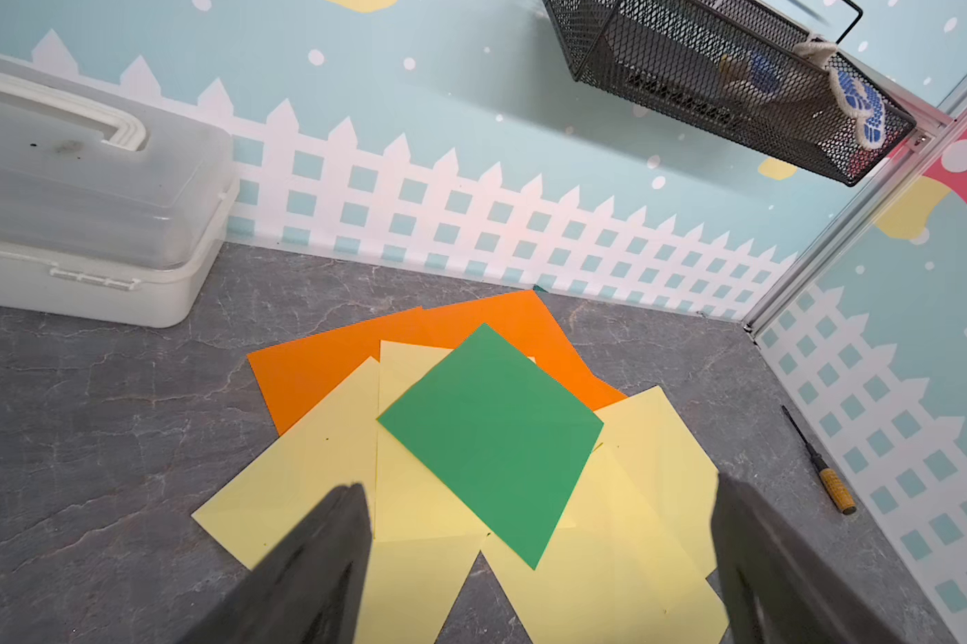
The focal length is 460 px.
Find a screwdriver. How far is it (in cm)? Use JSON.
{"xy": [832, 483], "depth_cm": 64.5}
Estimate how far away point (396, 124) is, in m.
0.534
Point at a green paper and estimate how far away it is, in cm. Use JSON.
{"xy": [487, 419], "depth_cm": 49.9}
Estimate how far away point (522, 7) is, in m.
0.492
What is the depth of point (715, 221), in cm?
75.9
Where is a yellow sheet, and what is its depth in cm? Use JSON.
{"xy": [662, 457], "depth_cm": 56.5}
